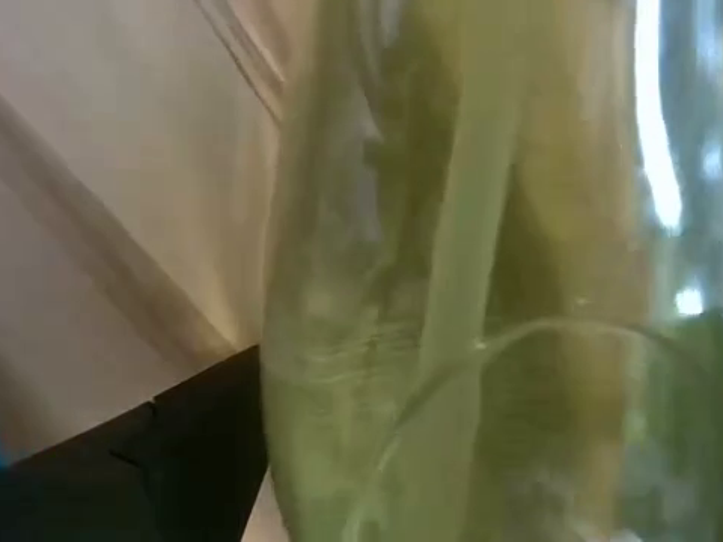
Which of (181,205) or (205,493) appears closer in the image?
(205,493)

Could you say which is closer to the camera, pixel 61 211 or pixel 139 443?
pixel 139 443

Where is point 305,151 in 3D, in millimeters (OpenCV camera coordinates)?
(-10, -22, 92)

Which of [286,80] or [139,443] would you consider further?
[286,80]

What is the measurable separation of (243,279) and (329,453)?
3.9cm

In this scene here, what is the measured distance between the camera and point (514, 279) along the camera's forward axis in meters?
0.096

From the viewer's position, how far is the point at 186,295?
105 millimetres

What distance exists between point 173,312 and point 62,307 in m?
0.022

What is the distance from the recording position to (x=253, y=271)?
0.337 feet

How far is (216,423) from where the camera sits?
7.7 centimetres

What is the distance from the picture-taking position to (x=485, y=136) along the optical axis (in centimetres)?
8.8

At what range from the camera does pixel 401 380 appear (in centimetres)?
9.4

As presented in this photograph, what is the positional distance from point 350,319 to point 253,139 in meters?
0.039

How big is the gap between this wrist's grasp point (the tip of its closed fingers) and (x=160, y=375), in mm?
67

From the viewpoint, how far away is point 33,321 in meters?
0.108

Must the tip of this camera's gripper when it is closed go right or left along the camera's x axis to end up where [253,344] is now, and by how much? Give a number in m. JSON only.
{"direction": "left", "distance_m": 0.045}

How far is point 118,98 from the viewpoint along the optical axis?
91 mm

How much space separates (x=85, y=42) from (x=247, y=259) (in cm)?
4.6

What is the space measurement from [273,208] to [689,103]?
0.275 feet

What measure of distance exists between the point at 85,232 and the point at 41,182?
1.1cm

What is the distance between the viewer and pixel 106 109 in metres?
0.091

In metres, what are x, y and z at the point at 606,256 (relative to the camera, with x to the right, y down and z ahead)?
(0.052, -0.003, 0.098)

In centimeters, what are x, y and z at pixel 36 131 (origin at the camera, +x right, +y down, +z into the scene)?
(-5.8, -2.5, 9.3)

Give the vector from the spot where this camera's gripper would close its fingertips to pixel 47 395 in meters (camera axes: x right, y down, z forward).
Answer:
(-0.092, 0.009, 0.008)
